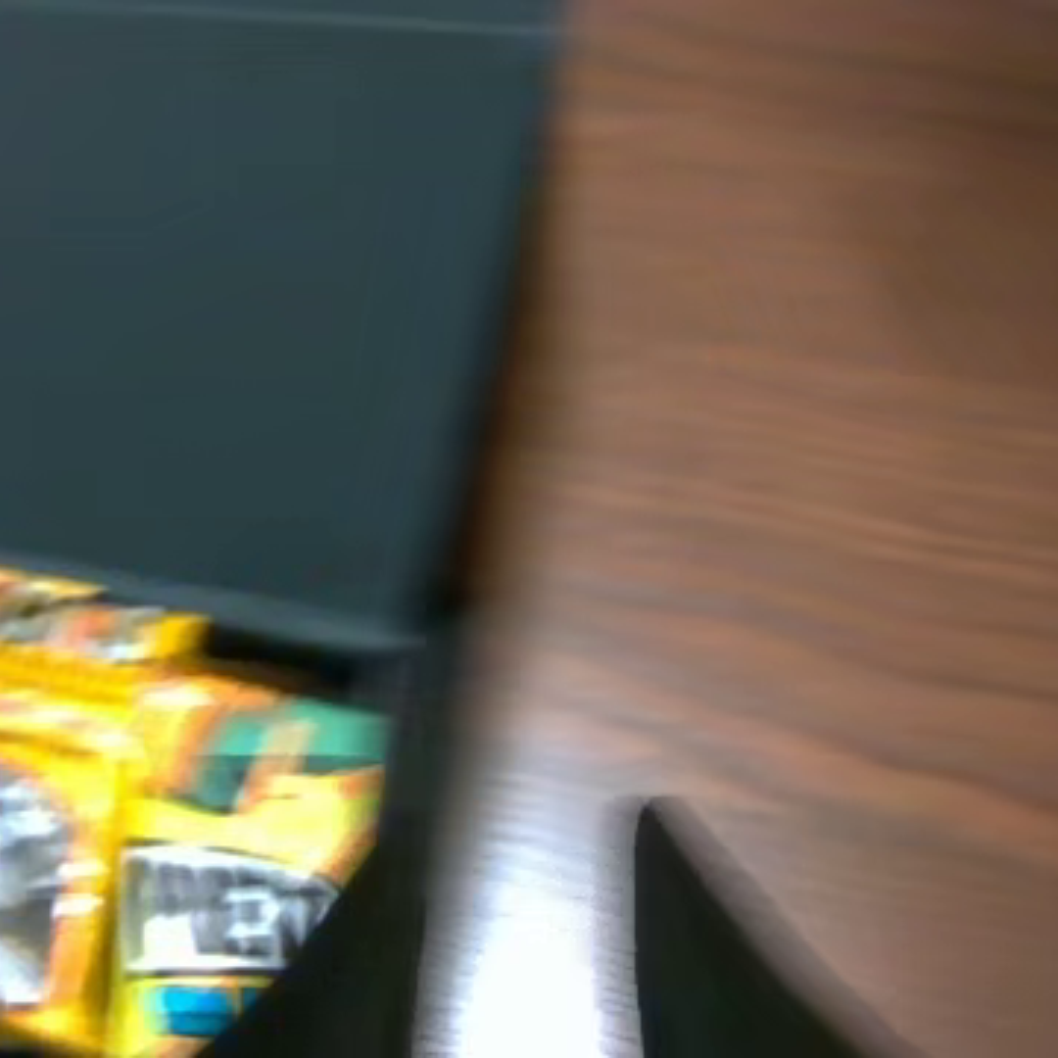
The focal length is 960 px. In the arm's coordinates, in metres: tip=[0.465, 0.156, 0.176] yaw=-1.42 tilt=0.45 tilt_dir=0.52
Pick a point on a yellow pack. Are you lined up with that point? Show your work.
Yellow pack: at (1, 662)
Where the gripper would land: (623, 642)
Error right in the image ≈ -0.179 m
Error up in the image ≈ -0.008 m
Image right, in the arm's axes = (cos(yaw), sin(yaw)) = (cos(-1.42), sin(-1.42)) = (0.150, -0.989)
Image up, in the arm's axes = (-sin(yaw), cos(yaw)) = (0.989, 0.150)
Move = error right * image right + error up * image up = -0.179 * (0.150, -0.989) + (-0.008) * (0.989, 0.150) = (-0.035, 0.176) m
New position = tip + move = (0.465, 0.156) + (-0.035, 0.176) = (0.430, 0.332) m
Length of the move = sqrt((-0.035)^2 + 0.176^2) = 0.179 m
Lined up (within 0.02 m)? 0.179 >= 0.02, so no
